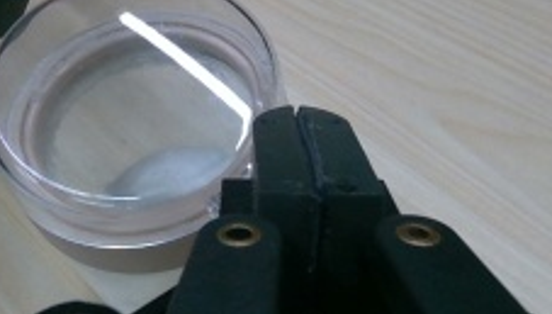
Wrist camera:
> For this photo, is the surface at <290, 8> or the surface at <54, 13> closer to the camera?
The surface at <54, 13>
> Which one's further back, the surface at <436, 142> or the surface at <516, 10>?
The surface at <516, 10>
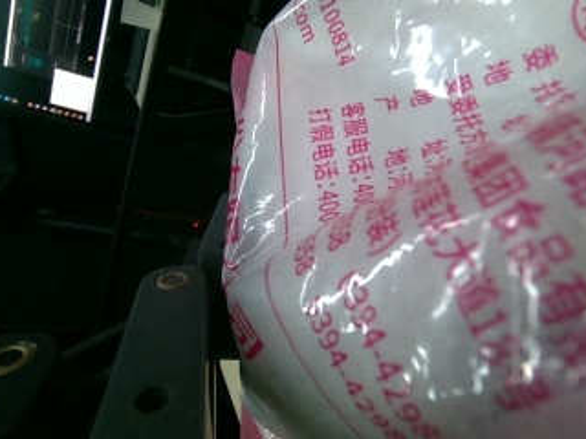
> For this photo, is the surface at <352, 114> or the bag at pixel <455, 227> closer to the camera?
The bag at pixel <455, 227>
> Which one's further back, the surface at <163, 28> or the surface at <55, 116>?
The surface at <55, 116>
